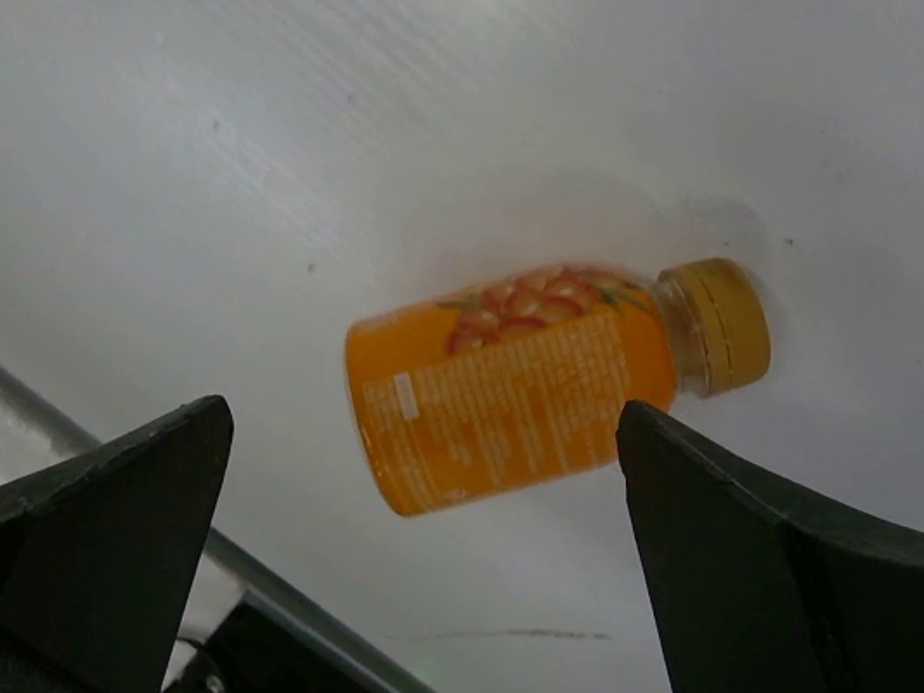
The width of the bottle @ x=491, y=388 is 57 millimetres.
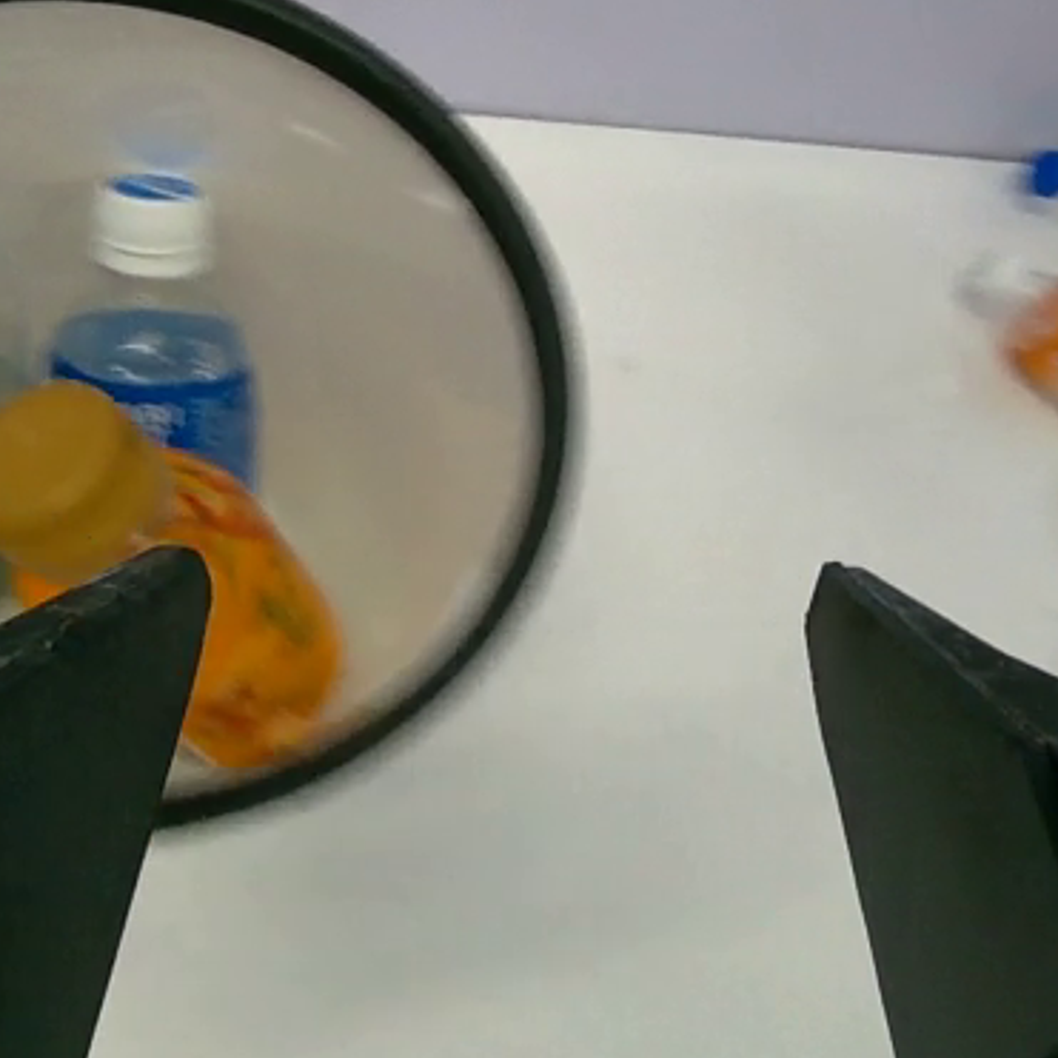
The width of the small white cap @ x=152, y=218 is 31 millimetres.
